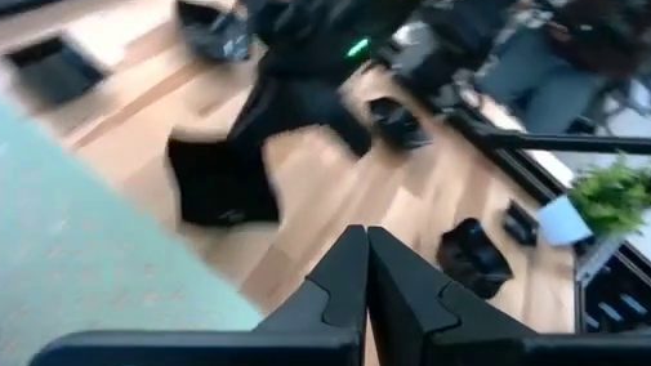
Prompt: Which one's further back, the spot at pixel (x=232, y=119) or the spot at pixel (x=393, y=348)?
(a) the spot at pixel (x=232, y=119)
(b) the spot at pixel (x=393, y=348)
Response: a

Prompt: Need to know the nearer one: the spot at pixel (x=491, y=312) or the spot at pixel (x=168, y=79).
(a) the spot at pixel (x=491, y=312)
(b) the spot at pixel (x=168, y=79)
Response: a

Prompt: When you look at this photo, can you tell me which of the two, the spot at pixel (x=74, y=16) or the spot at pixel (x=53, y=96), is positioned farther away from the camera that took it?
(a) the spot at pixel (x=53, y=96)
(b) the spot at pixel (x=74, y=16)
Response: b

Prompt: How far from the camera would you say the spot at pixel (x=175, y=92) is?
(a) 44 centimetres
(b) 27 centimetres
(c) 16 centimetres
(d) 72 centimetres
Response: a

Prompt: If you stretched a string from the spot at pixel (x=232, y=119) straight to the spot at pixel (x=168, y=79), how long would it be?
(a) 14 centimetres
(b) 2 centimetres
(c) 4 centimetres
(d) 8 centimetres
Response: d

